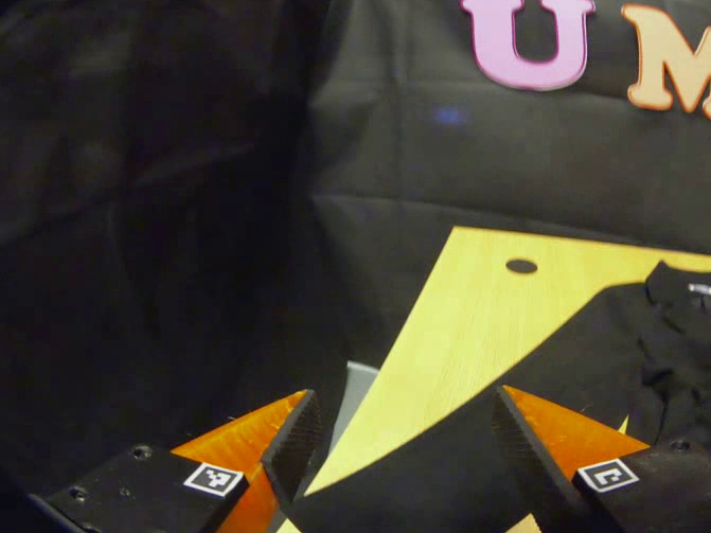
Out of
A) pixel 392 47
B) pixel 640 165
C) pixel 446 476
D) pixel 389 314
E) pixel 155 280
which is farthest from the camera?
pixel 389 314

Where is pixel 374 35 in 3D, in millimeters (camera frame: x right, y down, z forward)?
(20, -644, 643)

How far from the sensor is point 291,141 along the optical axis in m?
0.69

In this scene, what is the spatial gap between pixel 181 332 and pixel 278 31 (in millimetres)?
642

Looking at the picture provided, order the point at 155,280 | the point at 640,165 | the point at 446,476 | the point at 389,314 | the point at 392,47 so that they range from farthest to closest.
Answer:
the point at 389,314 → the point at 392,47 → the point at 640,165 → the point at 155,280 → the point at 446,476

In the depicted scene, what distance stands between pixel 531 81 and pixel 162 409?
98.7 centimetres

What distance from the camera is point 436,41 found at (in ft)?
1.94

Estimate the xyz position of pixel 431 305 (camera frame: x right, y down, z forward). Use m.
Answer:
(0.092, 0.055, 0.398)

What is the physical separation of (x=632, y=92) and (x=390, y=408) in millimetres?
781

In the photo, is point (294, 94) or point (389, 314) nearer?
point (294, 94)

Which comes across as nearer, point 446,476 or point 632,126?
point 446,476

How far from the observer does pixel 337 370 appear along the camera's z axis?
1.09 meters

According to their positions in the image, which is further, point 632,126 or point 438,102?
point 438,102

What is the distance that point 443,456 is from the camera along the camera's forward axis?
21.6 centimetres

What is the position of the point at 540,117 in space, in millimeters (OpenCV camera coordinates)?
(385, -363, 567)

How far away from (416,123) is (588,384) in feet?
2.30

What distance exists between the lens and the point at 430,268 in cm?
86.6

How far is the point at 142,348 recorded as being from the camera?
395 mm

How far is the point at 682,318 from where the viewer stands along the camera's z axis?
0.25 metres

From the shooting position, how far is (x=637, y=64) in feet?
1.23

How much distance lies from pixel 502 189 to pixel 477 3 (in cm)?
52.2

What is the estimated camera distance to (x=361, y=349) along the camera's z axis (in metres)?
1.15

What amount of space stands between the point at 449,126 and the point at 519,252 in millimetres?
392
